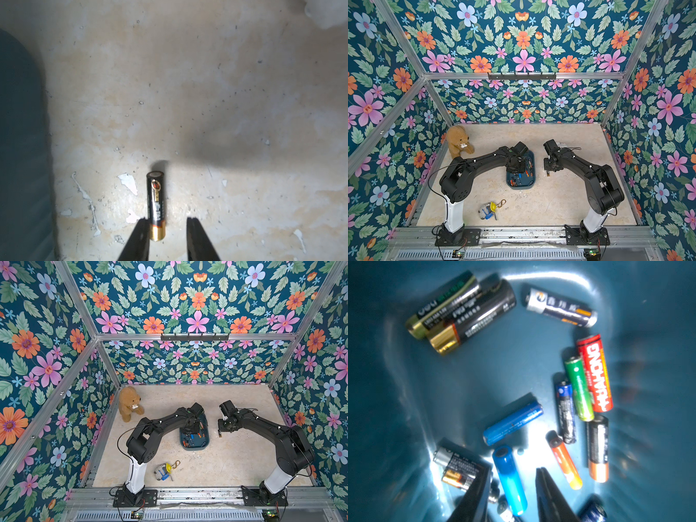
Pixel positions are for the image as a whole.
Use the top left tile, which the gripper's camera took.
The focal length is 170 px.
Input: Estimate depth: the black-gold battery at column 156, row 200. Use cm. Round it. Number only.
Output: 13
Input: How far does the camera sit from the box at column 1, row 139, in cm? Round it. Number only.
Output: 9
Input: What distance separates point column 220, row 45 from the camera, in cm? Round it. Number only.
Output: 13
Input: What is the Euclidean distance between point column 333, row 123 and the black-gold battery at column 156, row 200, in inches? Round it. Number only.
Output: 5
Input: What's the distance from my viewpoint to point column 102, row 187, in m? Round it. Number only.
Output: 0.14
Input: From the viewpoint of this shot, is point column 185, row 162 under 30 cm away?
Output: Yes.
